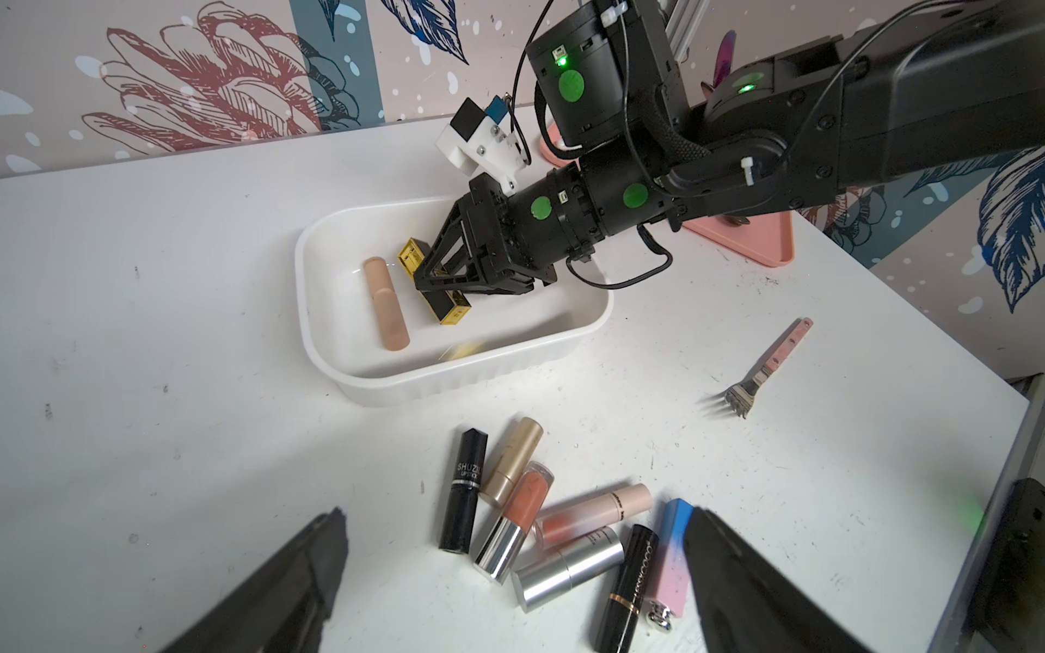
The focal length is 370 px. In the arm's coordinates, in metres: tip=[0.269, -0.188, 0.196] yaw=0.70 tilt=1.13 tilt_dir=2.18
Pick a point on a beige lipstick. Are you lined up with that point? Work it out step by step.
Beige lipstick: pixel (387, 303)
Going straight down, the gripper lands at: (460, 581)
Error right in the picture ≈ -0.082 m
Error up in the picture ≈ 0.188 m
Picture right, in the arm's axes = (cos(yaw), sin(yaw)) = (cos(0.70), sin(0.70)) = (0.765, 0.644)
Picture up, in the arm's axes = (-sin(yaw), cos(yaw)) = (-0.644, 0.765)
Move = error right · picture right + error up · picture up = -0.082 · (0.765, 0.644) + 0.188 · (-0.644, 0.765) = (-0.184, 0.091) m
New position = tip + move = (0.269, -0.188) + (-0.184, 0.091) = (0.085, -0.097) m
Length of the move = √((-0.184)² + 0.091²) = 0.205 m
Lined up (within 0.02 m)? 0.205 ≥ 0.02, so no
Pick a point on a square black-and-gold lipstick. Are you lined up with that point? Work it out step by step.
Square black-and-gold lipstick: pixel (453, 308)
Going straight down, the gripper lands at: (460, 581)
Error right in the picture ≈ -0.025 m
Error up in the picture ≈ 0.172 m
Picture right, in the arm's axes = (cos(yaw), sin(yaw)) = (cos(0.70), sin(0.70)) = (0.765, 0.644)
Picture up, in the arm's axes = (-sin(yaw), cos(yaw)) = (-0.644, 0.765)
Move = error right · picture right + error up · picture up = -0.025 · (0.765, 0.644) + 0.172 · (-0.644, 0.765) = (-0.130, 0.115) m
New position = tip + move = (0.269, -0.188) + (-0.130, 0.115) = (0.139, -0.073) m
Length of the move = √((-0.130)² + 0.115²) = 0.174 m
Lined up (within 0.02 m)? 0.174 ≥ 0.02, so no
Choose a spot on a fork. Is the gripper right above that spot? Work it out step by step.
Fork: pixel (758, 373)
Going straight down, the gripper lands at: (460, 581)
Error right in the picture ≈ 0.293 m
Error up in the picture ≈ 0.171 m
Picture right, in the arm's axes = (cos(yaw), sin(yaw)) = (cos(0.70), sin(0.70)) = (0.765, 0.644)
Picture up, in the arm's axes = (-sin(yaw), cos(yaw)) = (-0.644, 0.765)
Move = error right · picture right + error up · picture up = 0.293 · (0.765, 0.644) + 0.171 · (-0.644, 0.765) = (0.114, 0.320) m
New position = tip + move = (0.269, -0.188) + (0.114, 0.320) = (0.383, 0.132) m
Length of the move = √(0.114² + 0.320²) = 0.340 m
Lined up (within 0.02 m)? 0.340 ≥ 0.02, so no
